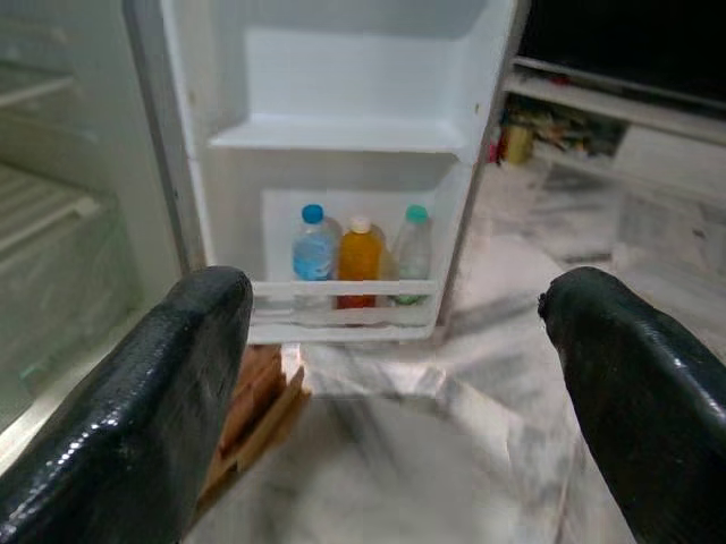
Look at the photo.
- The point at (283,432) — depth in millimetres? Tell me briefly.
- The depth of the point at (283,432) is 896 millimetres.
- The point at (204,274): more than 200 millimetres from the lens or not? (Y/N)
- N.
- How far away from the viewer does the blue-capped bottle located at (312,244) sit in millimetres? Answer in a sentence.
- The photo places the blue-capped bottle located at (312,244) at a depth of 656 millimetres.
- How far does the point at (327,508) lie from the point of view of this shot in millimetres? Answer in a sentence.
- Relative to the camera, the point at (327,508) sits at a depth of 808 millimetres.
